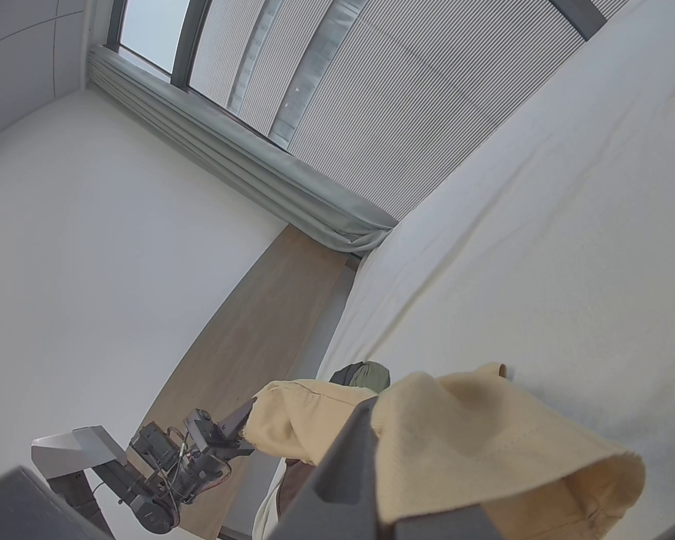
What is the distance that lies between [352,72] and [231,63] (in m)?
0.697

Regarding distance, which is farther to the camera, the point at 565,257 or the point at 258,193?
the point at 258,193

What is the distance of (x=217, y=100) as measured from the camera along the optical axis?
1325 millimetres

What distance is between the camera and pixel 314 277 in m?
1.377

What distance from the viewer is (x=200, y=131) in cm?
131.4

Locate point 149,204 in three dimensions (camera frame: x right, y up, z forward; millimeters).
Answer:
(-1007, 331, 1251)

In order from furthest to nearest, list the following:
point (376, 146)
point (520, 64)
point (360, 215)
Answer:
point (360, 215) → point (376, 146) → point (520, 64)

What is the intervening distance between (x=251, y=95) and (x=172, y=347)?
4.157ft

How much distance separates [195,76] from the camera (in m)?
1.276

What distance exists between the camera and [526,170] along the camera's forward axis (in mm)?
495

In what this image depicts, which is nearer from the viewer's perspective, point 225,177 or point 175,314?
point 175,314

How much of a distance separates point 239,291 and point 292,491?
2.782 ft

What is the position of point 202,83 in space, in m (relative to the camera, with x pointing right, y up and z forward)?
(-0.841, 1.071, 1.293)

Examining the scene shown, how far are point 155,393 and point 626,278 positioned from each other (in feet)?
4.169

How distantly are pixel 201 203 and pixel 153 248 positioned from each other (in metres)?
0.383

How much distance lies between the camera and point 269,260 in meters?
1.326

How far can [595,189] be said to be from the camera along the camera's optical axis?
278 millimetres

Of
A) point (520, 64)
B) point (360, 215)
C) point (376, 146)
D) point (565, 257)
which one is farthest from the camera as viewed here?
point (360, 215)

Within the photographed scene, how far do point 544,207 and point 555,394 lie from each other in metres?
0.338

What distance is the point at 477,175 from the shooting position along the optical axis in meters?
0.760

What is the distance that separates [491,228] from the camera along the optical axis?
0.515 m

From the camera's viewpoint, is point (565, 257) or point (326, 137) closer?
point (565, 257)

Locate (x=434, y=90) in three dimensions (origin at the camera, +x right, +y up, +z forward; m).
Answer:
(0.395, 0.781, 0.952)
